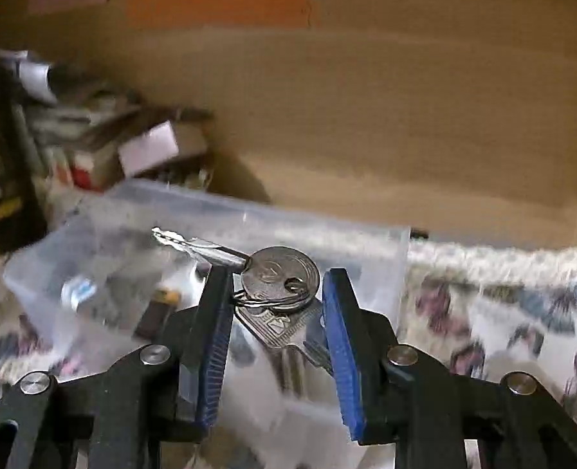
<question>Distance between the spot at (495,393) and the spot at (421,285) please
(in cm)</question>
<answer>~27.9 cm</answer>
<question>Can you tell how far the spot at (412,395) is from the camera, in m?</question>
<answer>The camera is 0.072 m from the spot at (412,395).</answer>
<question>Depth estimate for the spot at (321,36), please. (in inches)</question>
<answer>13.6 in from the camera.</answer>
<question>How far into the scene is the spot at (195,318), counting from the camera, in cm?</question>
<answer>The spot at (195,318) sits about 9.6 cm away.</answer>
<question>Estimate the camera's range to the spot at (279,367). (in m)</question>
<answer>Depth: 0.257 m.</answer>
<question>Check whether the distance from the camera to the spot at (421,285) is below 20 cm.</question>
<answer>no</answer>
